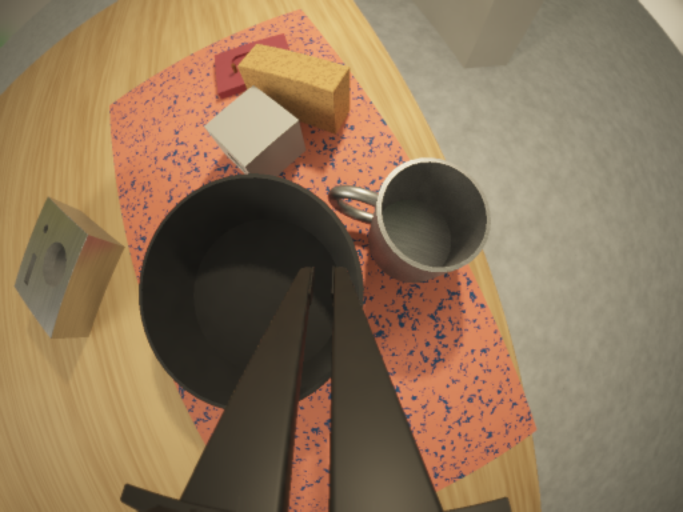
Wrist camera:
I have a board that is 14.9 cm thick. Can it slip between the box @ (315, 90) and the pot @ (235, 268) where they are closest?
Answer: no
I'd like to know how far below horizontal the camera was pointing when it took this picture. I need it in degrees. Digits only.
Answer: 80
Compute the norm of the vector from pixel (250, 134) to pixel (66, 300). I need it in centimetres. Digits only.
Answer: 23.8
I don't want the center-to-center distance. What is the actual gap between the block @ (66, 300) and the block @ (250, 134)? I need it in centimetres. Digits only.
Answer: 14.7
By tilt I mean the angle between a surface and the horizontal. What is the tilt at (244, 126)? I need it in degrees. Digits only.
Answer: 0
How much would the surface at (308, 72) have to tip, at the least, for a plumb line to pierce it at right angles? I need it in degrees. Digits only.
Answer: 0
